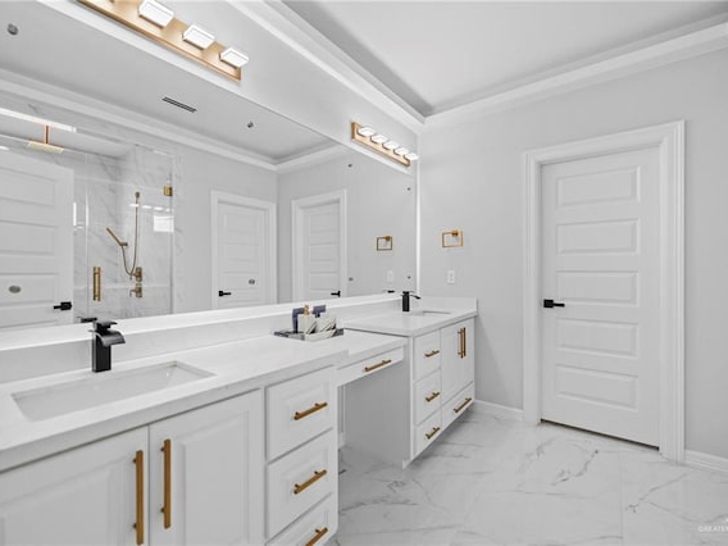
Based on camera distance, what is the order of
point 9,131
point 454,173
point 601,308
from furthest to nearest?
point 454,173, point 601,308, point 9,131

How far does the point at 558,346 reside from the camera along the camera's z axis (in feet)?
9.06

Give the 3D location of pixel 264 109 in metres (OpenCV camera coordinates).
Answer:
(-0.54, -0.89, 2.02)

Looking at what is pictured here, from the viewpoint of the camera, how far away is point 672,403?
7.45 feet

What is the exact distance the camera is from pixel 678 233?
2.22m

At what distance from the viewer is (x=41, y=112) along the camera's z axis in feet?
4.09

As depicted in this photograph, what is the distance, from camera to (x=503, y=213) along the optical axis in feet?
9.41

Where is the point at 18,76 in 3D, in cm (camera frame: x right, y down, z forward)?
(-113, -65, 121)

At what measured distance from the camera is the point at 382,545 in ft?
5.19

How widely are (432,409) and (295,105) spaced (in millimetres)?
2032

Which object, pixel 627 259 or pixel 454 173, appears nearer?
pixel 627 259

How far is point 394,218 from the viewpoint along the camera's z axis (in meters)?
2.99

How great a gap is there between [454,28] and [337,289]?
173 cm

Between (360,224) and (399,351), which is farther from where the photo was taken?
(360,224)

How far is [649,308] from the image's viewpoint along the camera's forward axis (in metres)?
2.40

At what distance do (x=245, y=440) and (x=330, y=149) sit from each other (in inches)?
72.6

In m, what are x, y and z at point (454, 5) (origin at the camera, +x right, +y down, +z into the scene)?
(0.49, -1.44, 2.01)

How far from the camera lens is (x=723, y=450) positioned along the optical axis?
6.99ft

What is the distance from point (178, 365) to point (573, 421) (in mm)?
2671

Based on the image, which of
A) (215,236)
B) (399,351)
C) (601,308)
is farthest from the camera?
(601,308)

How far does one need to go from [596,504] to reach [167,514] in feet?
6.43

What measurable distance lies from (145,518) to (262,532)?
426 millimetres
